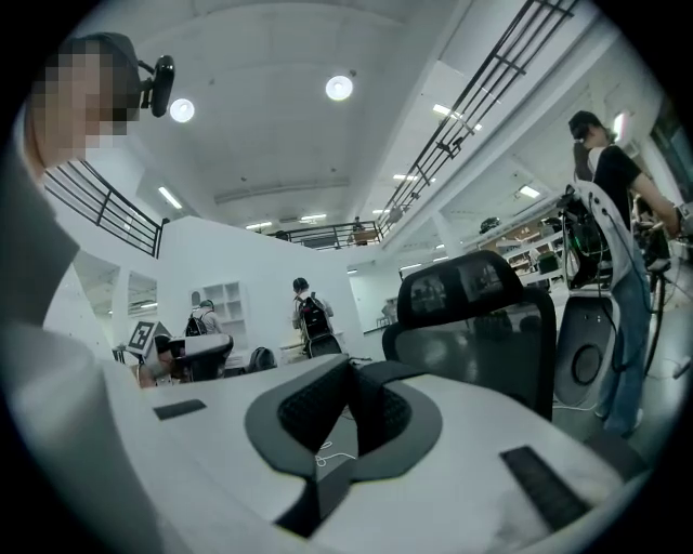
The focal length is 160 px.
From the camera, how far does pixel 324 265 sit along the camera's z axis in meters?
3.056

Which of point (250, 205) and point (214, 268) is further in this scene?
point (250, 205)

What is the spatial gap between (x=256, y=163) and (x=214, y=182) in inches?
68.92

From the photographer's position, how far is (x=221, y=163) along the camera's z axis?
3881mm

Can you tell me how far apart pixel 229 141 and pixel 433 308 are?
6156mm

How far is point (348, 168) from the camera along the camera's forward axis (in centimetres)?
551.6

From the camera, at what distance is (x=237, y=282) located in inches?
95.16

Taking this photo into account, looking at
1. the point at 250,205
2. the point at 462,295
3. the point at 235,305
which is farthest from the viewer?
the point at 250,205

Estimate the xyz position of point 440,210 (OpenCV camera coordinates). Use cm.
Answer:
(172.9, -122.6, 272.2)

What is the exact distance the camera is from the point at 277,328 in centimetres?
246.6

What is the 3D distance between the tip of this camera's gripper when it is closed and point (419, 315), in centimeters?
42.6

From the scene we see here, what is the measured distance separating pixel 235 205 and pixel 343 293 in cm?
628.9

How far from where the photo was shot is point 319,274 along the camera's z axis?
116.87 inches

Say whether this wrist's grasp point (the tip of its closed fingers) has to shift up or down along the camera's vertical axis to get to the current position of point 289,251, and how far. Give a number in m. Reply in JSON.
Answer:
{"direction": "up", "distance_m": 0.499}

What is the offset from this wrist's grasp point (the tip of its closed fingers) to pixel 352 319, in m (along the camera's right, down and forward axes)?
(0.082, 0.740, 2.750)

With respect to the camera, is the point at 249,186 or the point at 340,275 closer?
the point at 340,275

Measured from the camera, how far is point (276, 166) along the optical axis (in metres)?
4.731

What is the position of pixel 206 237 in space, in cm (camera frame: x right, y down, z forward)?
(-271.0, -72.6, 250.1)

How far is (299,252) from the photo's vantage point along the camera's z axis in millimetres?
2982

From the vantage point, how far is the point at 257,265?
2.673m

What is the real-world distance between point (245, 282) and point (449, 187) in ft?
12.631

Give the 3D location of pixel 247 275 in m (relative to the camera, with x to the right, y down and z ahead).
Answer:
(-1.747, -0.001, 2.571)

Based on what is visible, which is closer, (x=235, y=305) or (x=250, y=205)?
(x=235, y=305)

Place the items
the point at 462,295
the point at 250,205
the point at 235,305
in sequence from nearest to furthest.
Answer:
the point at 462,295, the point at 235,305, the point at 250,205

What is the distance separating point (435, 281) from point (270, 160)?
6.218m

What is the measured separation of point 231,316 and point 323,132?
5.335 meters

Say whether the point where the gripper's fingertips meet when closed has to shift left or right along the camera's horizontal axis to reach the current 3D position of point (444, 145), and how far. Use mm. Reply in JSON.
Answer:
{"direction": "right", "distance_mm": 1914}
